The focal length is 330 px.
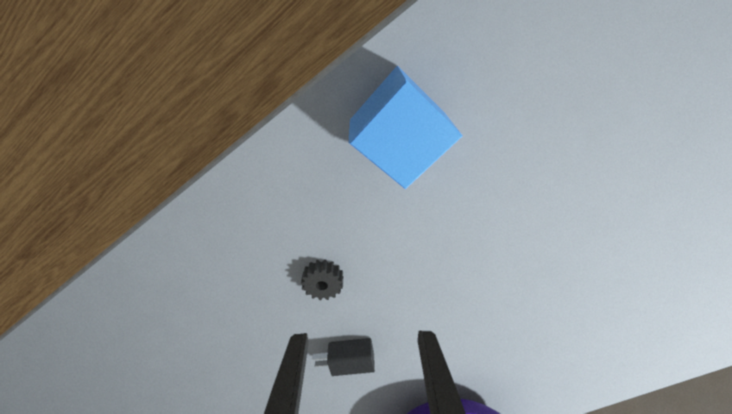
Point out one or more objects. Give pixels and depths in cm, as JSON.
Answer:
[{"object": "charger", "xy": [348, 357], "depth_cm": 35.0}, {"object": "cube", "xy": [401, 129], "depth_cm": 19.5}, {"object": "gear", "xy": [324, 274], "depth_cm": 29.9}]

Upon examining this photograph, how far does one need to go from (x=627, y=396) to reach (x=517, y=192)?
388 millimetres

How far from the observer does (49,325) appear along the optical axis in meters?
0.349

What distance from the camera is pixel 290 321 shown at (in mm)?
353

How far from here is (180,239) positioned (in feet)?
0.963

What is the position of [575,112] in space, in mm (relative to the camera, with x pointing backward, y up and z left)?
(-241, 68, -152)

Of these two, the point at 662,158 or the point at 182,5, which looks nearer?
the point at 662,158

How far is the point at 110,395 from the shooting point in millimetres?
420

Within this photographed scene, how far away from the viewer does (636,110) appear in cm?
24.1

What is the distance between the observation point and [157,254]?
0.302 metres

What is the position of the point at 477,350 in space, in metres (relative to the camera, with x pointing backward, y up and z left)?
(-0.386, -0.167, -0.130)

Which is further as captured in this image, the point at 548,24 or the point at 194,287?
the point at 194,287

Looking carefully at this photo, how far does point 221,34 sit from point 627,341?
3.006ft

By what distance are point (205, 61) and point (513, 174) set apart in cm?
78.7

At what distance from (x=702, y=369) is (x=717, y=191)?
28.5 centimetres

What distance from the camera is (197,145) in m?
0.896

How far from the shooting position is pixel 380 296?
33.6 centimetres

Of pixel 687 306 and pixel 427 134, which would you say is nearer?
pixel 427 134
